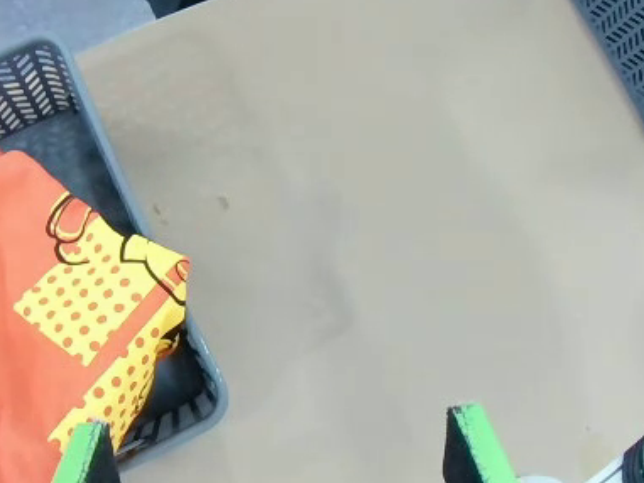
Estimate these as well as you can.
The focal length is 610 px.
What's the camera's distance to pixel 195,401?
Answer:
46.8 cm
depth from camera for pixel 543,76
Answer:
61.3 cm
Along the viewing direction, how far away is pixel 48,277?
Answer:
36.3 cm
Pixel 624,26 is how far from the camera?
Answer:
58.7 cm
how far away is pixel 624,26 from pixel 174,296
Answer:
54.9 cm
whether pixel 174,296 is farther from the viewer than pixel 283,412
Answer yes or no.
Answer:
no
